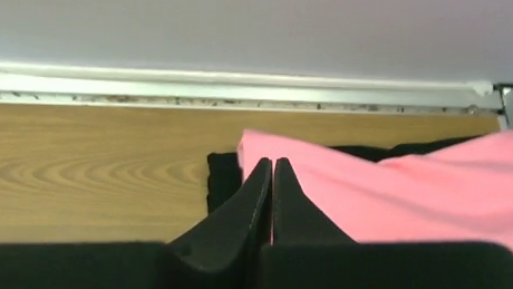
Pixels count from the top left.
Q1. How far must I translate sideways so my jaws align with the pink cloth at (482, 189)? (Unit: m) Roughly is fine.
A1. right by 0.16 metres

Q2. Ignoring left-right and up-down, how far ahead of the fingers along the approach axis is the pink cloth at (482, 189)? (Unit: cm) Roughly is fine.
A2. approx. 10 centimetres

